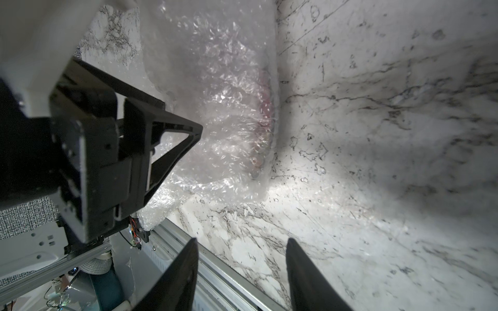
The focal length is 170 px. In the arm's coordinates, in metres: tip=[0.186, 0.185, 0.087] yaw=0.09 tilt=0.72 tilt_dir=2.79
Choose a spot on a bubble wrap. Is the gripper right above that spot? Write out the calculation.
Bubble wrap: at (223, 107)
Going straight down, the gripper lands at: (299, 198)
Error right in the picture ~ -0.067 m
Error up in the picture ~ 0.075 m
Picture right, in the arm's axes = (cos(yaw), sin(yaw)) = (cos(0.09), sin(0.09)) = (0.996, 0.090)
Picture up, in the arm's axes = (-sin(yaw), cos(yaw)) = (-0.090, 0.996)
Move = error right * picture right + error up * picture up = -0.067 * (0.996, 0.090) + 0.075 * (-0.090, 0.996) = (-0.073, 0.069) m
New position = tip + move = (0.186, 0.185) + (-0.073, 0.069) = (0.113, 0.254) m
Length of the move = sqrt((-0.073)**2 + 0.069**2) = 0.100 m
Lined up (within 0.02 m)? 0.100 >= 0.02, so no
